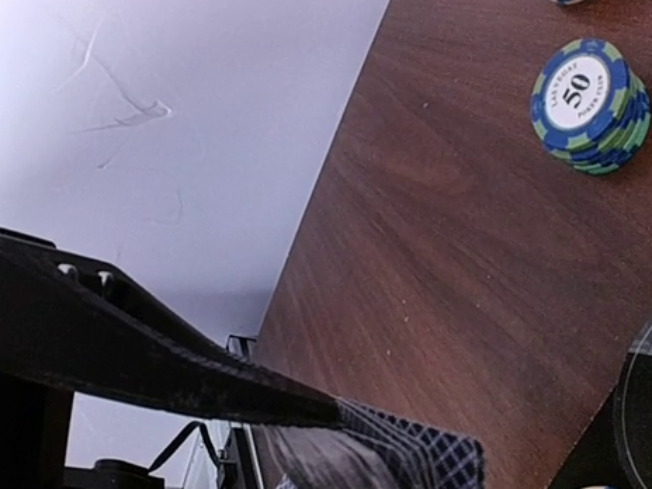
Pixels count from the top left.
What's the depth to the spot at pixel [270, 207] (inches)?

Approximately 17.3 in.

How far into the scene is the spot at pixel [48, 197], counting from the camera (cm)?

Approximately 39.6 cm.

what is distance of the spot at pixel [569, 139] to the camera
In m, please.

Approximately 0.133 m.

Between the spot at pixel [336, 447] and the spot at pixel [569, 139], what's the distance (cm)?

Approximately 11.5 cm.

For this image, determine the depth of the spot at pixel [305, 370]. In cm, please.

Approximately 31.3 cm.

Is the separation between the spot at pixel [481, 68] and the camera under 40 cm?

Yes.

